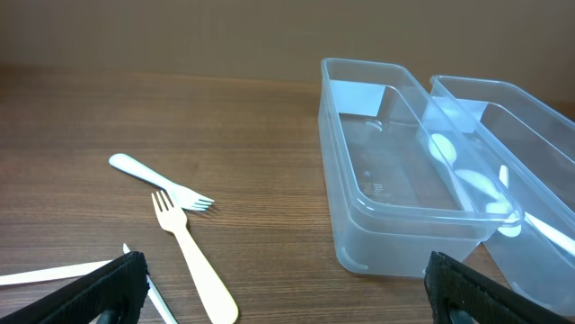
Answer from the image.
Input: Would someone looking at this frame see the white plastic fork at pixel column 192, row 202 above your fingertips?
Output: Yes.
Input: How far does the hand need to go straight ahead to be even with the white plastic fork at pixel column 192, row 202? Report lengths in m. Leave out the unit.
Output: 0.197
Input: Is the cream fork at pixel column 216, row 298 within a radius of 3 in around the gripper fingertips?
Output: No.
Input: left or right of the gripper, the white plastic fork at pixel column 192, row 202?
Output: left
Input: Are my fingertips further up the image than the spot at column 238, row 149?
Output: No.
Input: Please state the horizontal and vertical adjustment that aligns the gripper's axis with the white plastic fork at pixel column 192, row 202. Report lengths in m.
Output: 0.104 left, 0.107 down
